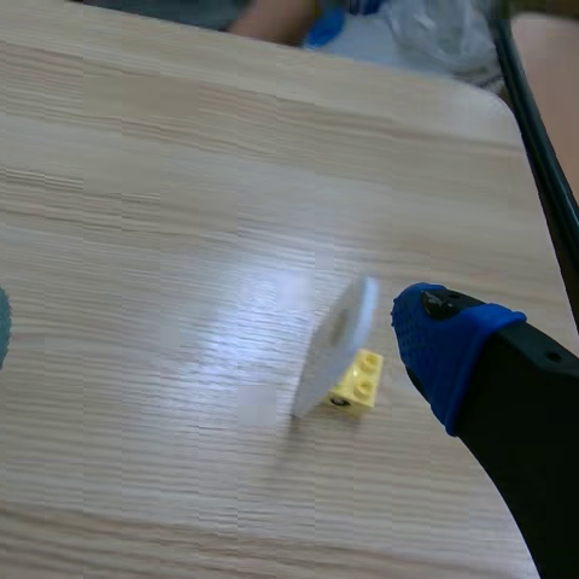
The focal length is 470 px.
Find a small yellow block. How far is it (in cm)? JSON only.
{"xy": [358, 380], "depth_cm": 26.0}
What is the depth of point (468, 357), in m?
0.086
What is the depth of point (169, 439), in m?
0.249
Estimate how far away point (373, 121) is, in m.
0.409
